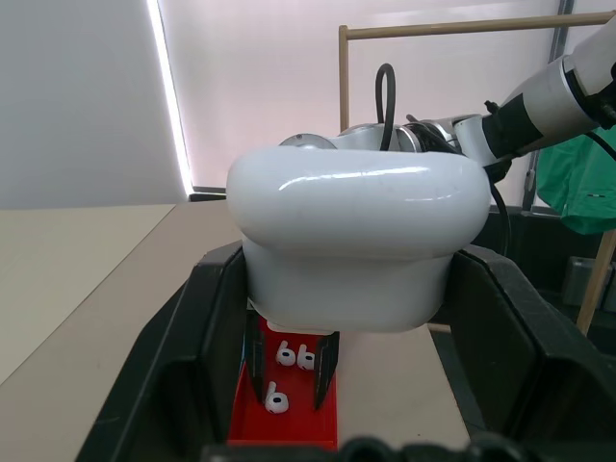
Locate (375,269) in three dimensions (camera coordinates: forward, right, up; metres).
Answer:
(0.086, 0.015, -0.008)

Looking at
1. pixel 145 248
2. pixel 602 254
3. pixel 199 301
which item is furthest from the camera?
pixel 602 254

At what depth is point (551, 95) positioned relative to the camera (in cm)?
29.5

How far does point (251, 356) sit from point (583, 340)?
0.801 feet

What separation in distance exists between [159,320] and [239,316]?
0.022 metres

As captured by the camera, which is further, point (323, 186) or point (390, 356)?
point (390, 356)

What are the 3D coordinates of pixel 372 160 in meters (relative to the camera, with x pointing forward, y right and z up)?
(0.078, 0.013, 0.015)

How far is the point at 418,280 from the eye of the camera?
0.284 feet

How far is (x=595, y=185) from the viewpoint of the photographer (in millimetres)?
874

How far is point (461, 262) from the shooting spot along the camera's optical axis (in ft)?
0.282

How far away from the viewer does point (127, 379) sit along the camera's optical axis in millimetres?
62

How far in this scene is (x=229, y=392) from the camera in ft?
0.245

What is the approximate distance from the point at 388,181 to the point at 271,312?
0.044 metres

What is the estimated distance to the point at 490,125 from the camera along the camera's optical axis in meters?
0.339

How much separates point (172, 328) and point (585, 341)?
6.9 cm

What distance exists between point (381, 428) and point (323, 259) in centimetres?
22.9

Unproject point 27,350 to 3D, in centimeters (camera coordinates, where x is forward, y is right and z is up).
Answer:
(36.7, -27.7, -11.5)

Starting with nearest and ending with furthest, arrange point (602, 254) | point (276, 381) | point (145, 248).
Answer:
1. point (276, 381)
2. point (145, 248)
3. point (602, 254)

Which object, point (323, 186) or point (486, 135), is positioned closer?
point (323, 186)

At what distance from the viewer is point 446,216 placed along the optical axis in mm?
73

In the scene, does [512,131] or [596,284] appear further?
[596,284]

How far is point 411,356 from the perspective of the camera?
330mm
